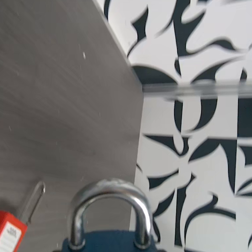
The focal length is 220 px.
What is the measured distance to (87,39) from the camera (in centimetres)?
42.1

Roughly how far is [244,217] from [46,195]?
1.907ft

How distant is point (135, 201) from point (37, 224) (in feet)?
0.895

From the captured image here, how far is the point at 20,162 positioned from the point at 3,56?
11.9 cm

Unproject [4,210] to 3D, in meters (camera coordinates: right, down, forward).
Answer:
(-0.143, 0.093, 0.243)

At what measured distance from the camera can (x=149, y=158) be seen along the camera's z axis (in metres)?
0.786

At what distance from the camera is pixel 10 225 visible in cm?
22.7

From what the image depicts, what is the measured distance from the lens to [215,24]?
541 millimetres

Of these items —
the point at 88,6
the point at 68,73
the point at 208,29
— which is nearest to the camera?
the point at 68,73

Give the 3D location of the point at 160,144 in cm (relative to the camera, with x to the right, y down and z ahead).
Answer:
(11.8, 6.2, 78.8)

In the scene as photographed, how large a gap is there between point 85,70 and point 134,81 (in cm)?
29.5

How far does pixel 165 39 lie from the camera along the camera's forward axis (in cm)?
59.7

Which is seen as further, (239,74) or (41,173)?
(239,74)

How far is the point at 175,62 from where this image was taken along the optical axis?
690 millimetres

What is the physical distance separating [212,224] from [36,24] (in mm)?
662

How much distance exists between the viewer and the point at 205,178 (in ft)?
2.331

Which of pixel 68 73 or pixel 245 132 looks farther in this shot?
pixel 245 132

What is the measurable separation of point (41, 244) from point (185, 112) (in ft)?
2.051

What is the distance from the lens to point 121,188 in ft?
0.248

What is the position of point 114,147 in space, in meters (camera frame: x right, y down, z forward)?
(-0.031, 0.052, 0.553)

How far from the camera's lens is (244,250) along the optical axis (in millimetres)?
625

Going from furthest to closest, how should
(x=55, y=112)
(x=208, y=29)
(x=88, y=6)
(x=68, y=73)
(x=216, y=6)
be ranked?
1. (x=208, y=29)
2. (x=216, y=6)
3. (x=88, y=6)
4. (x=68, y=73)
5. (x=55, y=112)

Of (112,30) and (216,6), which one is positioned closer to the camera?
(216,6)
